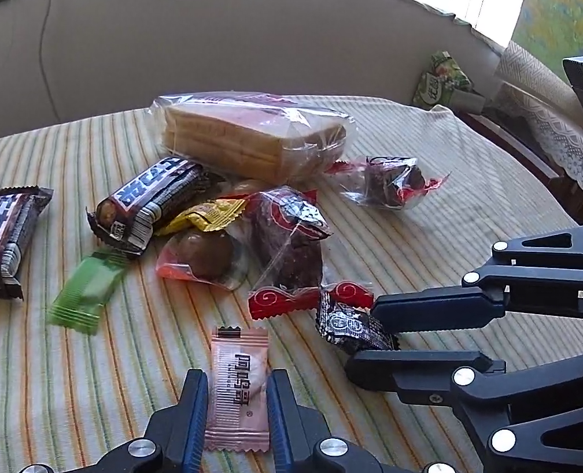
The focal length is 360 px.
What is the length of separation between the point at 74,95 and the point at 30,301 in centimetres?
54.3

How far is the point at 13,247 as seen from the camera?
125 millimetres

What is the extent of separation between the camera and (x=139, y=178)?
17.7 centimetres

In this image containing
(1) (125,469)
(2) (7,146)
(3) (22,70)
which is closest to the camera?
(1) (125,469)

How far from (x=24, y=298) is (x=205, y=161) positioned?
0.440 ft

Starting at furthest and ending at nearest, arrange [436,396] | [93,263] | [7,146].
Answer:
1. [7,146]
2. [93,263]
3. [436,396]

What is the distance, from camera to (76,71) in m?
0.48

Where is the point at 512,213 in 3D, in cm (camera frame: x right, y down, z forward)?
(21.2, -3.0, 29.2)

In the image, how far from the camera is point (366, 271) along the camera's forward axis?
18.8 centimetres

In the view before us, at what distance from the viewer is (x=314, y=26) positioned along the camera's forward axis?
66.2 centimetres

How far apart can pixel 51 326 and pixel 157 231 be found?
0.07m

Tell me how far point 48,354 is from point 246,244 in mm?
105

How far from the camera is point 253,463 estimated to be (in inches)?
3.93

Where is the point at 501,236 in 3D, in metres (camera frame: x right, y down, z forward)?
(0.167, -0.006, 0.247)

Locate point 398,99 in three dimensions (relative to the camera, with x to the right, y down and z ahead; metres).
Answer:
(0.303, -0.384, 0.909)

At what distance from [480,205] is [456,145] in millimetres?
135

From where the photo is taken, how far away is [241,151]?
0.656 ft

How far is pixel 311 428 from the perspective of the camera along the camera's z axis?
8.3 centimetres

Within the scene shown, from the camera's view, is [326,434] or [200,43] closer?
[326,434]

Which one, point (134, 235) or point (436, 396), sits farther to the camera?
point (134, 235)

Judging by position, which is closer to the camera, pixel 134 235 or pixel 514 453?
pixel 514 453

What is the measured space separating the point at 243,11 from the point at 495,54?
877 mm

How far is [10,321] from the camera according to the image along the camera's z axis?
0.12 meters
